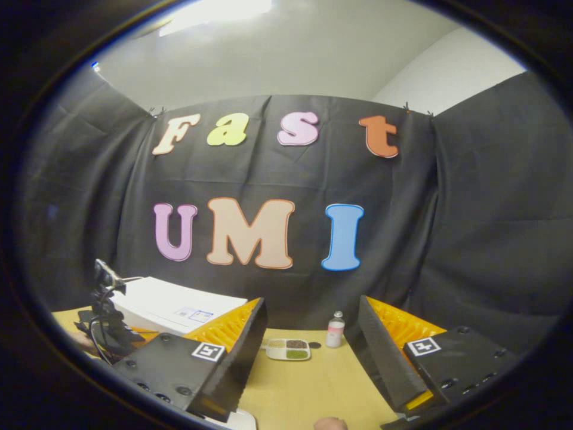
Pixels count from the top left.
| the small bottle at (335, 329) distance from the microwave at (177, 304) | 522 millimetres |
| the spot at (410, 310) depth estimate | 621 millimetres |
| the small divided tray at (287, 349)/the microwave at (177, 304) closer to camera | the microwave |
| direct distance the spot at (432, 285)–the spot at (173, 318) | 878 millimetres |
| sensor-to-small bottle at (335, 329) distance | 541 millimetres |
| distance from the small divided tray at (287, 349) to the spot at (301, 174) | 772 millimetres |
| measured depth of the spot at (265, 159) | 782 millimetres |
